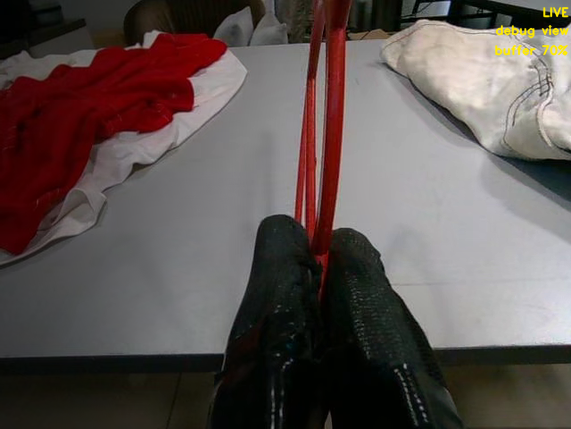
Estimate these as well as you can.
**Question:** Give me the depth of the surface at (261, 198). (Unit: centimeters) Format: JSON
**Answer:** {"answer_cm": 29.3}

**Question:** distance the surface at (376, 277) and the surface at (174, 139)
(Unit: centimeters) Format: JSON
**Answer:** {"answer_cm": 34.0}

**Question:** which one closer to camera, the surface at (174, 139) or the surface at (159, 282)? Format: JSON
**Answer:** {"answer": "surface at (159, 282)"}

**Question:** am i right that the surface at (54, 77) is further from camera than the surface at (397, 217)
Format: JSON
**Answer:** {"answer": true}

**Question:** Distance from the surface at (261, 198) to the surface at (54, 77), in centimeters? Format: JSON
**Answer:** {"answer_cm": 39.7}

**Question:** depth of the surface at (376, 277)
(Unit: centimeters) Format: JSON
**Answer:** {"answer_cm": 7.1}

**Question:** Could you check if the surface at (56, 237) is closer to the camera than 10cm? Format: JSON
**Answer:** {"answer": false}

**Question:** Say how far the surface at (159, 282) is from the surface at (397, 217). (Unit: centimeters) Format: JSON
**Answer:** {"answer_cm": 16.9}

